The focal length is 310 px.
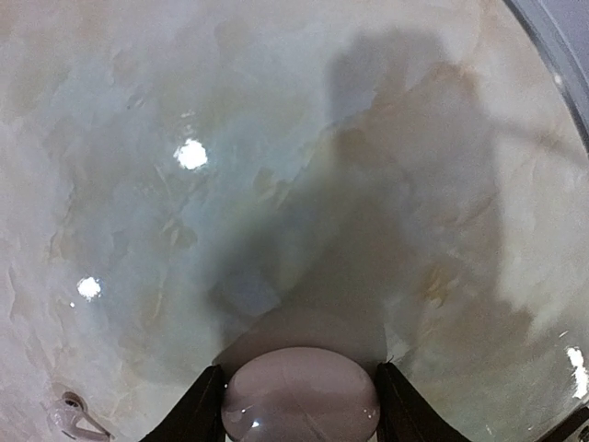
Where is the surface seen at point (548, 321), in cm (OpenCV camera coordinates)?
(10.2, 4.1, 9.3)

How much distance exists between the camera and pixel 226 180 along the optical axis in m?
0.078

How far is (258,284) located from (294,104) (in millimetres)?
49

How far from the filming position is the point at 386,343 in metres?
0.091

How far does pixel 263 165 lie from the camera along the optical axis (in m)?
0.077

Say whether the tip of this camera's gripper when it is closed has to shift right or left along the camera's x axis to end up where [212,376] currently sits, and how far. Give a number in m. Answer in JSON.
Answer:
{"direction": "left", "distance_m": 0.026}

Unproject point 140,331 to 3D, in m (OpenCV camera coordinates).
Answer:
(-0.051, 0.036, 0.090)

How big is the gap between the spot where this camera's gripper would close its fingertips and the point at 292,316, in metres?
0.025

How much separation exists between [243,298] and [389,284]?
0.138 feet

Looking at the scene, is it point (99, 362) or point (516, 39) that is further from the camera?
point (99, 362)

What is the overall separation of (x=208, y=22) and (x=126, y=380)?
0.401 ft

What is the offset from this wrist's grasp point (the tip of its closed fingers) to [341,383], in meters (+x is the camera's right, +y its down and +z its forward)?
(0.012, -0.007, -0.014)

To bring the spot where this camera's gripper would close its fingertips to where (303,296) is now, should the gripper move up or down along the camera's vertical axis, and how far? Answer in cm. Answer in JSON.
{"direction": "up", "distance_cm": 3.1}

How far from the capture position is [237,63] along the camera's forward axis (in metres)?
0.070

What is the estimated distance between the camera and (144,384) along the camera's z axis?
9.6 centimetres

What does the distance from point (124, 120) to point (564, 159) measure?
13.6 cm

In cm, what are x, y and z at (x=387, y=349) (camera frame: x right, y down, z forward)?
(3.0, 4.2, 9.2)

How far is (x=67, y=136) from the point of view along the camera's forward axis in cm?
7.3

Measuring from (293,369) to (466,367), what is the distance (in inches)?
2.66

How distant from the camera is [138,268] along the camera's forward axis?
3.31 inches

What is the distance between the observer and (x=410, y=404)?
0.216 feet

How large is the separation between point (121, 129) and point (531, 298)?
14.4 cm

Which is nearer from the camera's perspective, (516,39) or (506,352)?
(516,39)

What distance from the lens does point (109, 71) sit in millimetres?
69
